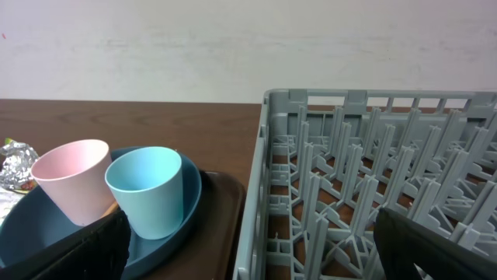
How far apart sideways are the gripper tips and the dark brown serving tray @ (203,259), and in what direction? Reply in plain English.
It comes to 0.046 meters to the left.

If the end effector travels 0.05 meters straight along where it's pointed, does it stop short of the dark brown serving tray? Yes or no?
yes

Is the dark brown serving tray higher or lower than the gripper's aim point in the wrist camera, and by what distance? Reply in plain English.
0.153 meters down in the tool frame.

